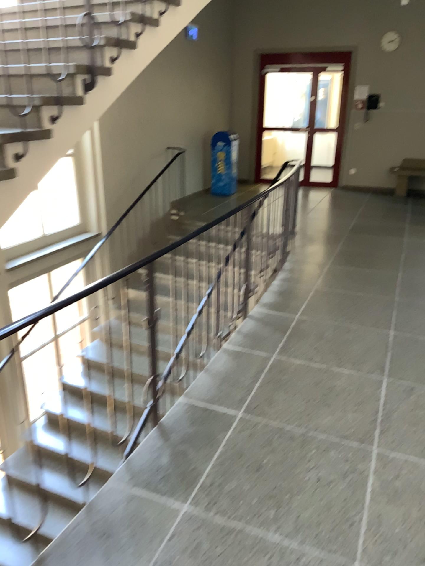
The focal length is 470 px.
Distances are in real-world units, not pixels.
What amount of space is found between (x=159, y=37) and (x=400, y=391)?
9.14 feet

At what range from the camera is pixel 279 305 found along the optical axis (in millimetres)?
4039

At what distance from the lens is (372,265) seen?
493cm

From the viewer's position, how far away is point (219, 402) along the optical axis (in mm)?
2668

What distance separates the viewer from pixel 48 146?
8.25ft

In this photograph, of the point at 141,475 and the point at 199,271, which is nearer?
the point at 141,475

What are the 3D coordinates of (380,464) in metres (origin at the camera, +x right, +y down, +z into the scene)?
(0.79, 0.87, 2.21)

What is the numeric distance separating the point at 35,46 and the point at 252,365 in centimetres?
227

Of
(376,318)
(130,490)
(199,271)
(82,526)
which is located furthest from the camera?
(376,318)

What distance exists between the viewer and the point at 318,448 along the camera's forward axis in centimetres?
231

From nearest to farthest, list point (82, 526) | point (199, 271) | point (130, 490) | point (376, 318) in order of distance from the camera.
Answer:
point (82, 526) → point (130, 490) → point (199, 271) → point (376, 318)

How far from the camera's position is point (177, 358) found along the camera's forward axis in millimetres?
2590

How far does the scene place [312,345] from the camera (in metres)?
3.33

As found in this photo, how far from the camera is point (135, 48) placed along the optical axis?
319 centimetres

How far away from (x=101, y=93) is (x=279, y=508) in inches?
96.1

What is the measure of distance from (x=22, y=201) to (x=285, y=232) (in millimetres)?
3095

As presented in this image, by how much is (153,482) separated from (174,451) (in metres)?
0.22

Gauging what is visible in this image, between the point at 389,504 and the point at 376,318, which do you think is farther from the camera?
the point at 376,318

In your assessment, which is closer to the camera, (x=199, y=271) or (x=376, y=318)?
(x=199, y=271)

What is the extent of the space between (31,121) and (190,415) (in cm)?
178

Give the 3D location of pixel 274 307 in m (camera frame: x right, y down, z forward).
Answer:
(0.53, 0.26, 3.99)

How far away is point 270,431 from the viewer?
244 cm

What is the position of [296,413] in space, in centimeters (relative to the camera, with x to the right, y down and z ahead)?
(46, 74, 258)
